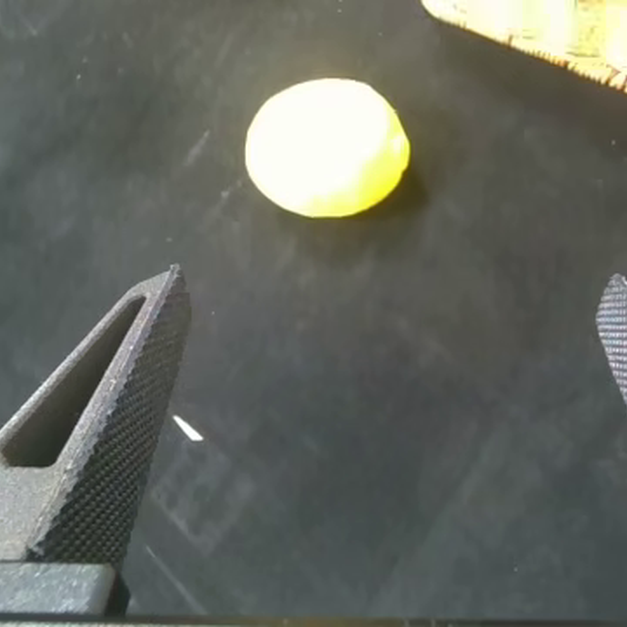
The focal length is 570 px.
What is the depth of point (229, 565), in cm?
28.7
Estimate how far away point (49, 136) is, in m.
0.390
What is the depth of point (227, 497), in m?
0.296
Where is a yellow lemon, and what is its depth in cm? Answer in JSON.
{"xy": [326, 136], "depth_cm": 26.5}
